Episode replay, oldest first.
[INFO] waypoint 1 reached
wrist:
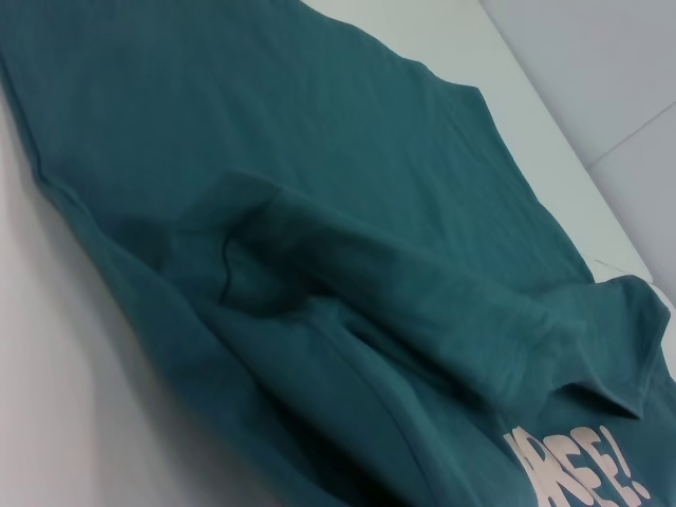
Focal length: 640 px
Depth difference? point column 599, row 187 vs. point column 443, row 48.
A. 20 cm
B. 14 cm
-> B.
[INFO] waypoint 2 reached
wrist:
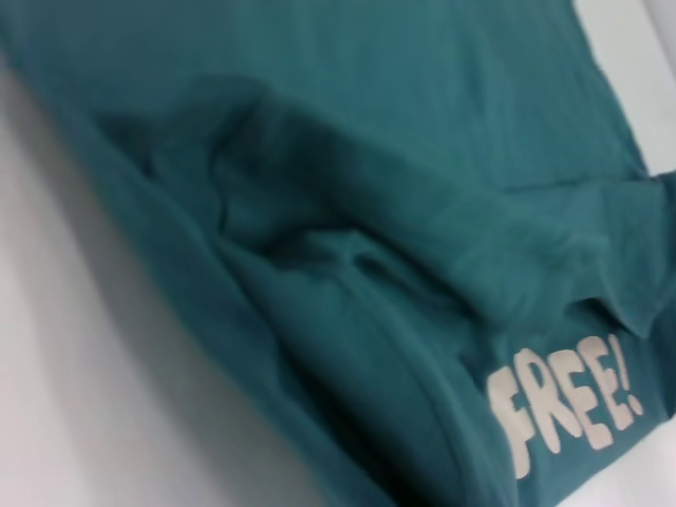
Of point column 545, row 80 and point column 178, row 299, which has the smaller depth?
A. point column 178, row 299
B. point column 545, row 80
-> A.
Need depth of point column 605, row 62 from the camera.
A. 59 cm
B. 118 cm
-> A.
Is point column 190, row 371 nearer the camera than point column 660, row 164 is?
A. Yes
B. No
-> A.
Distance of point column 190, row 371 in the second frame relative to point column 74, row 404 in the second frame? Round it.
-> 4 cm
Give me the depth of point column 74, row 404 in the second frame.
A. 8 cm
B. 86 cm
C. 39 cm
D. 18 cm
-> D.
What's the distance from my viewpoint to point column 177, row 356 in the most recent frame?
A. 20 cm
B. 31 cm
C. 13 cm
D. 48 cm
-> A.
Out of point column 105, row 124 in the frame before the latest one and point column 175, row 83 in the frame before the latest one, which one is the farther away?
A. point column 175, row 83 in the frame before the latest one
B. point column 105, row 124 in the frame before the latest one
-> A.
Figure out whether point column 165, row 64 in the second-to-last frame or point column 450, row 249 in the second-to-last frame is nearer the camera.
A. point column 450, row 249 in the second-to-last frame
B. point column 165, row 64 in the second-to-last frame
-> B.
